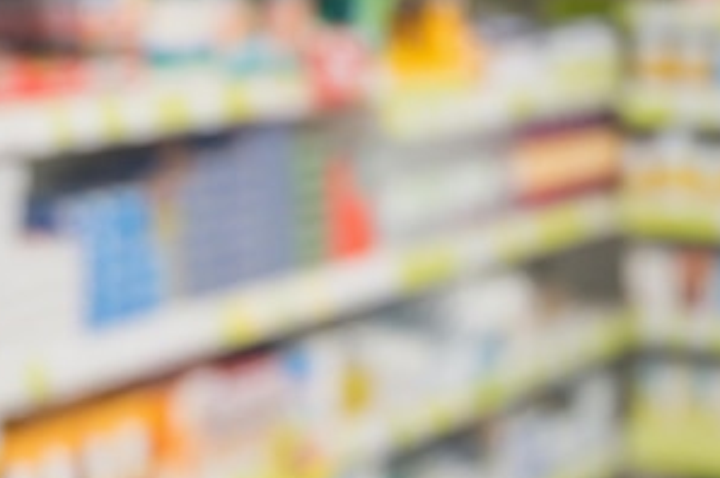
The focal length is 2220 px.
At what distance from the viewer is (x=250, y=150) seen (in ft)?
13.2

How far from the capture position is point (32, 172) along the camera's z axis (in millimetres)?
4100

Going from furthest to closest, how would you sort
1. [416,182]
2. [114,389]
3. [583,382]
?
[583,382], [416,182], [114,389]

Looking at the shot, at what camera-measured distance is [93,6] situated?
3.67 meters

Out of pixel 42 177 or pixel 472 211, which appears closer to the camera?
pixel 42 177

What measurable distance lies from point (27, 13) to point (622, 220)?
2292 millimetres

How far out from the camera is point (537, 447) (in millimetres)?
5284

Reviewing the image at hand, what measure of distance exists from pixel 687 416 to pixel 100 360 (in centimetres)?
244

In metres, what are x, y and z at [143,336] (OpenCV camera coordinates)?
(-0.36, 0.16, 3.69)

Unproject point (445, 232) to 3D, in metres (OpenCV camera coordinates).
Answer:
(0.18, -0.01, 4.81)

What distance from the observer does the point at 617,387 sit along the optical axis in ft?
19.4

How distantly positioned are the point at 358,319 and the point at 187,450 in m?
0.95

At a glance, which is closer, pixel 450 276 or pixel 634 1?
pixel 450 276

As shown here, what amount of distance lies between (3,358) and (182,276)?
52 centimetres

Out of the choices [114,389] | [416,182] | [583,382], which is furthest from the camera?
[583,382]

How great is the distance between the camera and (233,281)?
3.98m

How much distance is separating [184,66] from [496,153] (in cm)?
145

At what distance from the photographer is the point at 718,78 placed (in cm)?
557

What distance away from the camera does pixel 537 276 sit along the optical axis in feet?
19.5

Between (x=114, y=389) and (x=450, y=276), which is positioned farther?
(x=450, y=276)

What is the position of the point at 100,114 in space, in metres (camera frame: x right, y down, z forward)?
(-0.42, -0.20, 3.54)

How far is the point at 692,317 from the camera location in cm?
563

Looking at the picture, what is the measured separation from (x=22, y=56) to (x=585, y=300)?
2.43m
